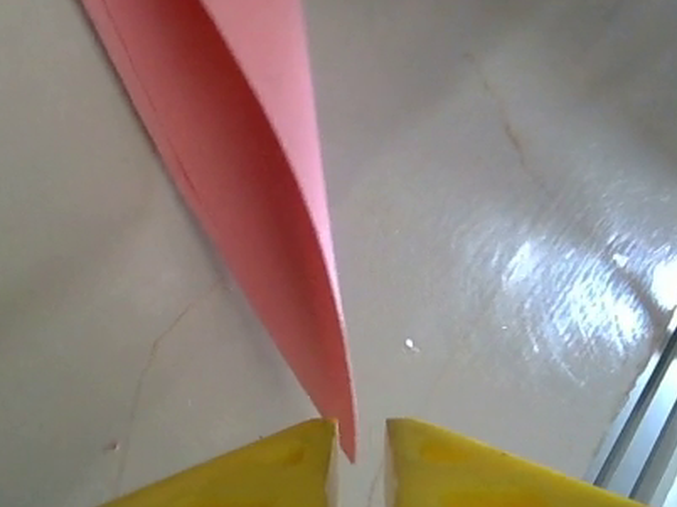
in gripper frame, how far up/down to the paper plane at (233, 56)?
up by 4.8 centimetres
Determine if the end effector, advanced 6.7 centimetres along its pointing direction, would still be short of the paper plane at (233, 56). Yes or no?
no
